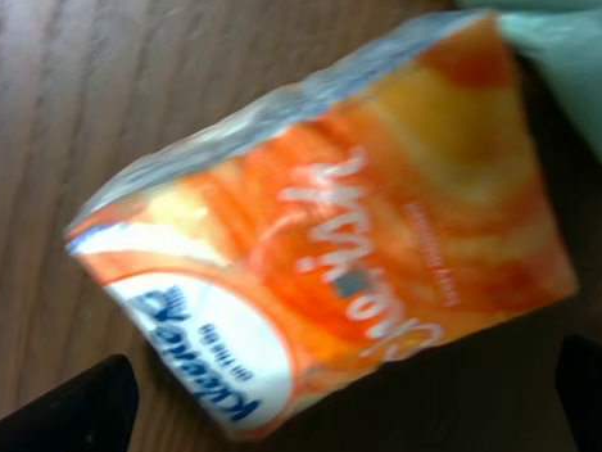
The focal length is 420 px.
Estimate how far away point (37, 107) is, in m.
0.08
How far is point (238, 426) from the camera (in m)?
0.07
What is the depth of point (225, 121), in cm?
7.8
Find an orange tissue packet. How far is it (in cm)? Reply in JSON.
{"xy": [338, 230], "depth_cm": 6.3}
